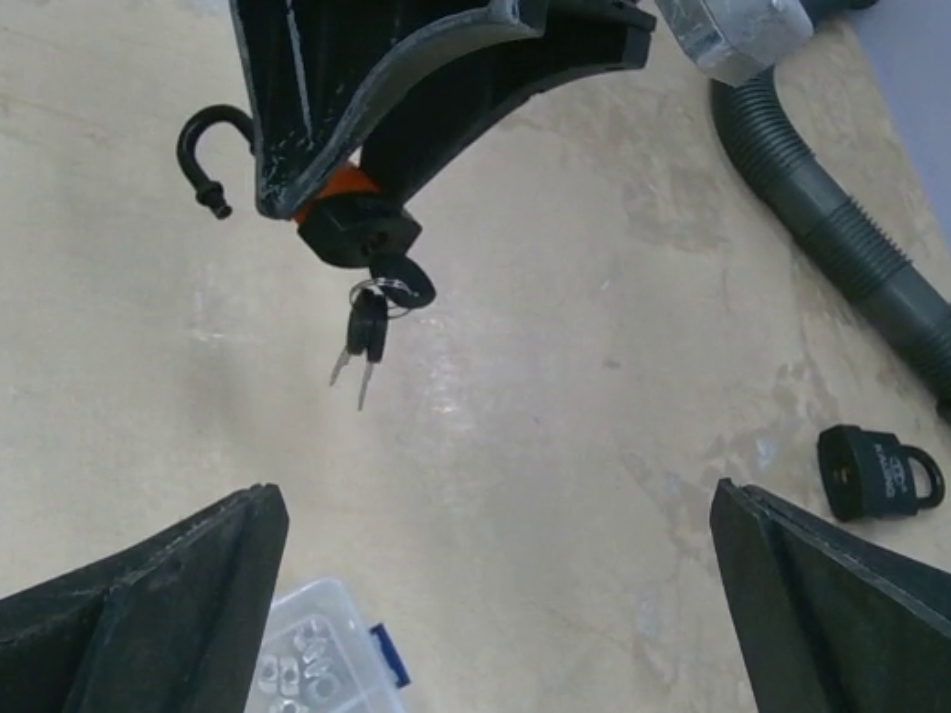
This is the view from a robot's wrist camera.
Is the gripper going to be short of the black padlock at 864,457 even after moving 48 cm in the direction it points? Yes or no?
No
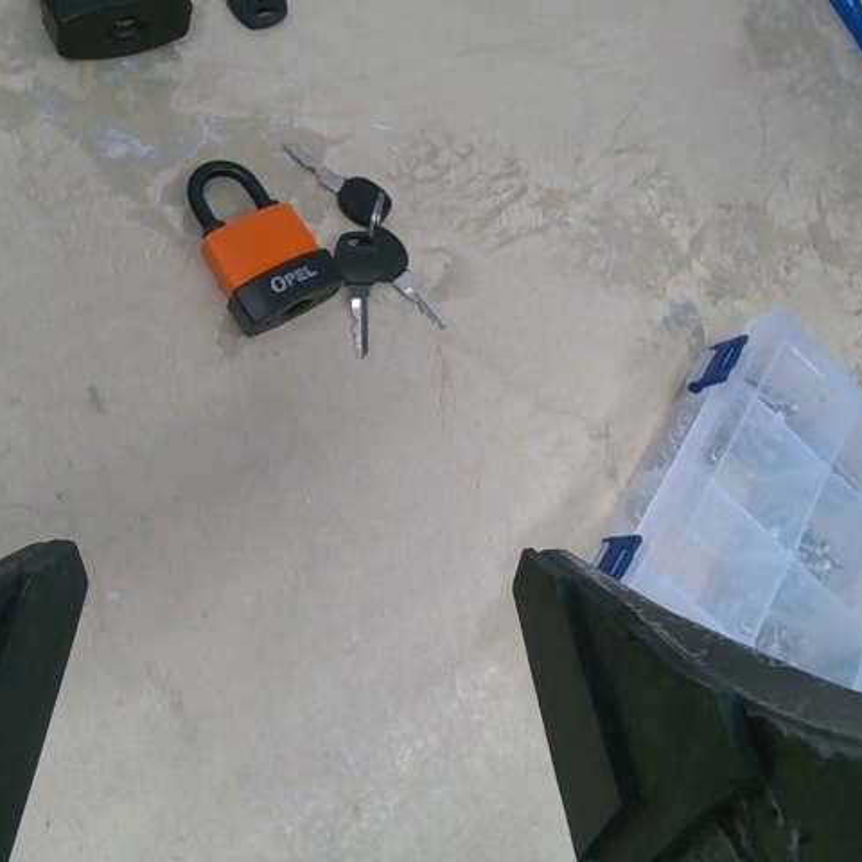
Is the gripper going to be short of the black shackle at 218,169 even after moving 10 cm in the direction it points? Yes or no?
Yes
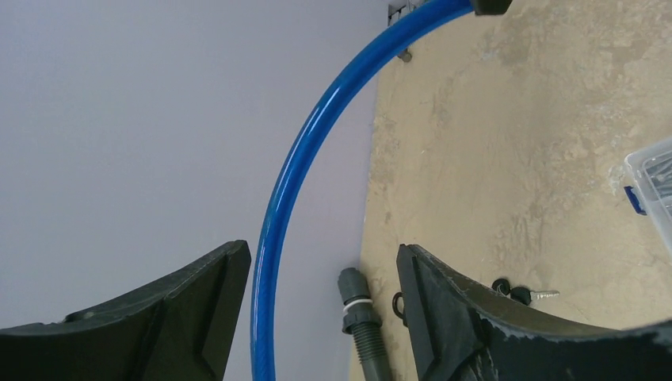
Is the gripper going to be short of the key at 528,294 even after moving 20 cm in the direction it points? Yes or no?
No
